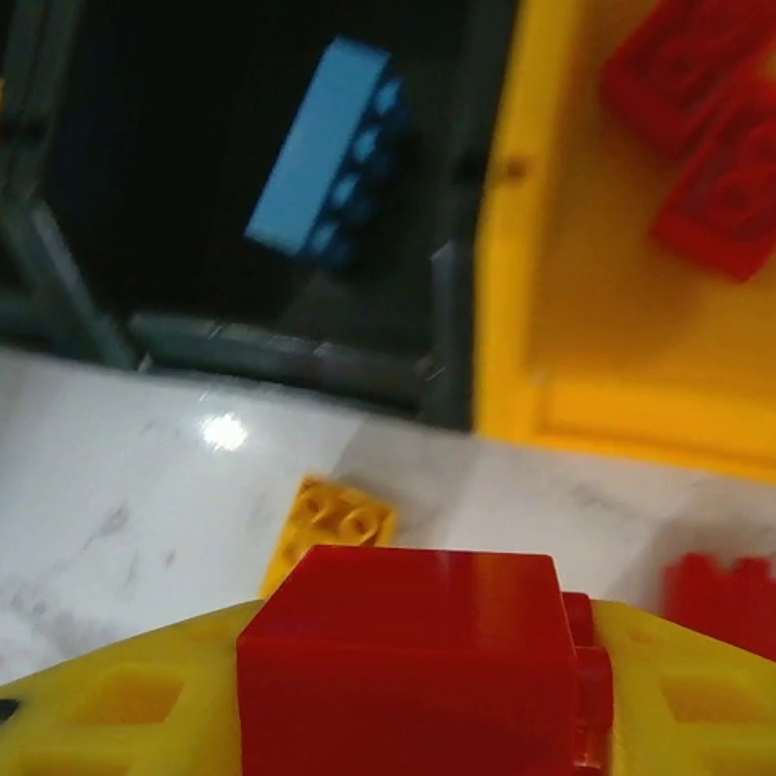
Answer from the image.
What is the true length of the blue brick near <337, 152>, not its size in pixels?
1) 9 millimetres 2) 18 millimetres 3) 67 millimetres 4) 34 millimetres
3

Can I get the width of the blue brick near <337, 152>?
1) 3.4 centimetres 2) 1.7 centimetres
1

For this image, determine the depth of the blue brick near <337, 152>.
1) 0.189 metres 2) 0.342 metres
1

